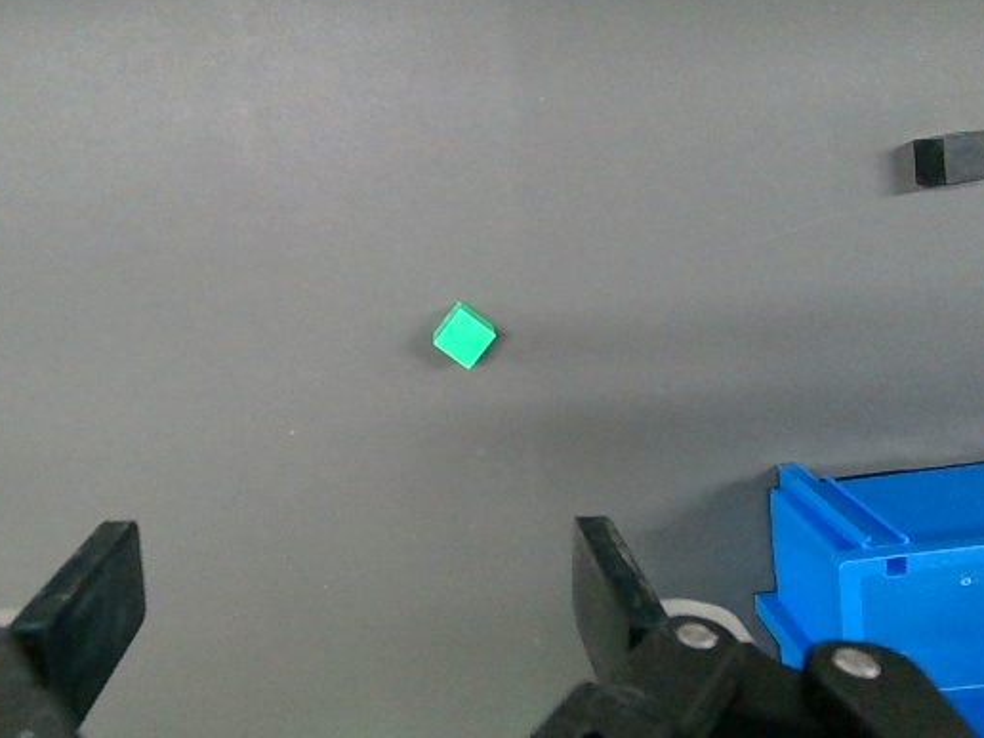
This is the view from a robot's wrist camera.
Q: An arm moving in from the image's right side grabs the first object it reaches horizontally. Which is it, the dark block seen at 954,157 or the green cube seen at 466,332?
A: the dark block
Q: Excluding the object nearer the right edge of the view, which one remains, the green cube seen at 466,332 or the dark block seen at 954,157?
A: the green cube
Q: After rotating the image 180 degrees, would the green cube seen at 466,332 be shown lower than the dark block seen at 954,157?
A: no
